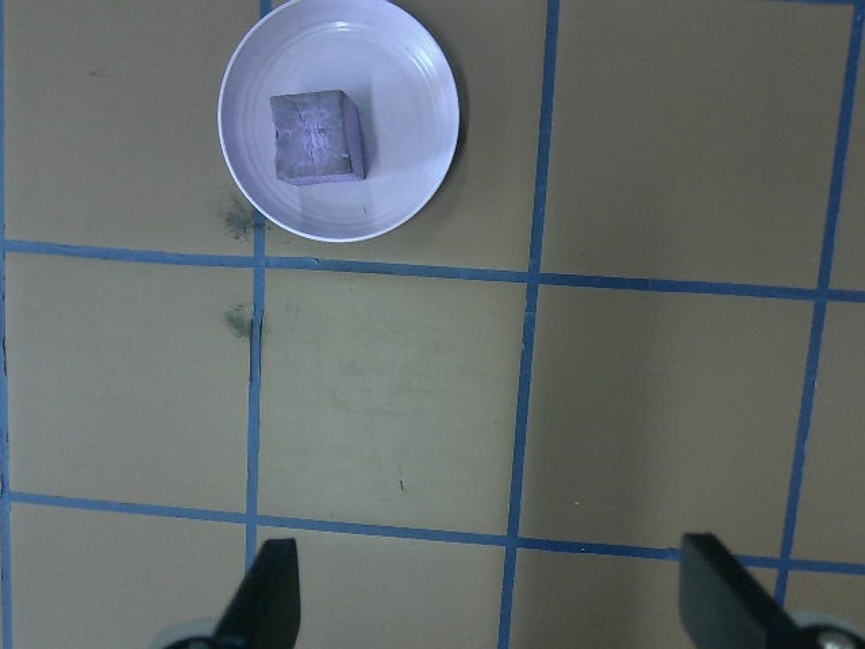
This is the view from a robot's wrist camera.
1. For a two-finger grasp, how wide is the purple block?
Close to 6.7 centimeters.
